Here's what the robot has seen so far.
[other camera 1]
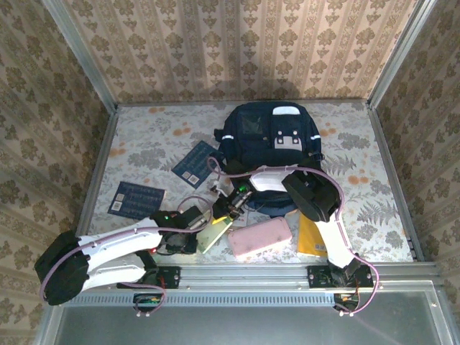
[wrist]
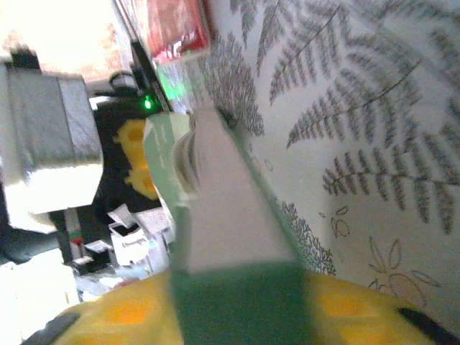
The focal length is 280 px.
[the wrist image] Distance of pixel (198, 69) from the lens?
17.2 centimeters
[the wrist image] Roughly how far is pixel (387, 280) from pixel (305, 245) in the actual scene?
4.1 centimeters
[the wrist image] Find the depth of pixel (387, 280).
8.1 centimeters
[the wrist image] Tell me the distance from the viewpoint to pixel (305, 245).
12.0 centimeters
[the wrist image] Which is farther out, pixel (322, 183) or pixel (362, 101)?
pixel (322, 183)
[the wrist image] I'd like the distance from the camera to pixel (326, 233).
10.1 centimeters
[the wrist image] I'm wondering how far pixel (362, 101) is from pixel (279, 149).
4.7 centimeters
